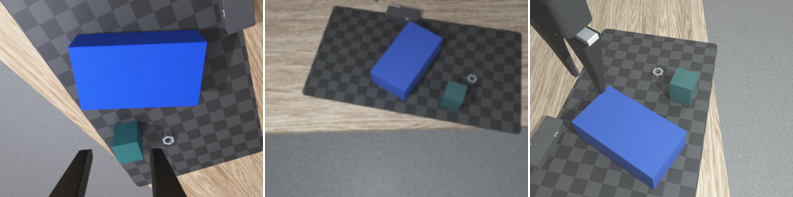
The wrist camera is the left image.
Operator: Which one's closer to the fingers, the block at (128, 142) or the nut?
Robot: The block.
